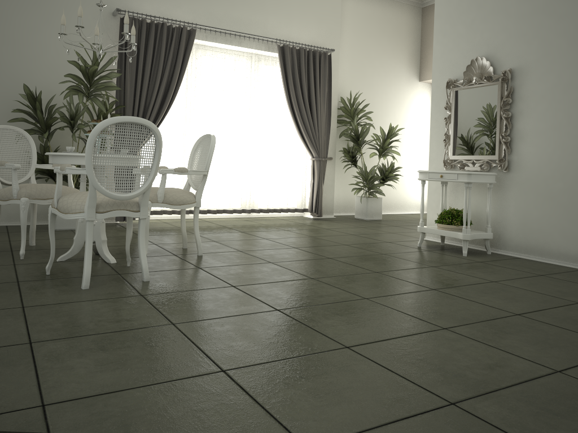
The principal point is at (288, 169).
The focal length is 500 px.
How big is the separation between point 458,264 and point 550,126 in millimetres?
1570

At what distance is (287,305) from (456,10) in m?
4.18

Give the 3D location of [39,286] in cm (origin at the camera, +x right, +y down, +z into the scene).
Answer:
(-153, 71, 305)

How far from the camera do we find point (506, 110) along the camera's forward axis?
4.94 m

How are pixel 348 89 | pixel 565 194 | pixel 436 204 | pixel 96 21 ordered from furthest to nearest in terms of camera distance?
1. pixel 348 89
2. pixel 96 21
3. pixel 436 204
4. pixel 565 194

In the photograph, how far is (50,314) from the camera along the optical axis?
2.50 m

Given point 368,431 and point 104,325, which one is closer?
point 368,431

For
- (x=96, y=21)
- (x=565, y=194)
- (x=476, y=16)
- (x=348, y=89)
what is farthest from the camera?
(x=348, y=89)

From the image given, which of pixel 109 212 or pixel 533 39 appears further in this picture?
pixel 533 39

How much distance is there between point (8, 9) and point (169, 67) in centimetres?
189

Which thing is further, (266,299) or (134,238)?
(134,238)

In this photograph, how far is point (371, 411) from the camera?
5.28ft

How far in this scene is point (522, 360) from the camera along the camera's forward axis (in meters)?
2.11

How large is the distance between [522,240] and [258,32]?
459 cm

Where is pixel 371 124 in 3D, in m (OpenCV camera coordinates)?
(1.34, -0.74, 8.15)

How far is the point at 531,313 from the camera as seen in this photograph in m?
2.84

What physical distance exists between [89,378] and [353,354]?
1034 mm

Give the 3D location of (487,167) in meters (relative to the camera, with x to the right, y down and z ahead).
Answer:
(2.02, -0.02, 5.07)

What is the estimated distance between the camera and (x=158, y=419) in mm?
1514

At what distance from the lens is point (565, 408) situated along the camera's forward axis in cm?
168

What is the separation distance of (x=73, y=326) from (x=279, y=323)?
98 centimetres

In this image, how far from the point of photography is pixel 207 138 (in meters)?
4.50

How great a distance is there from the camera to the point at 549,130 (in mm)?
4583
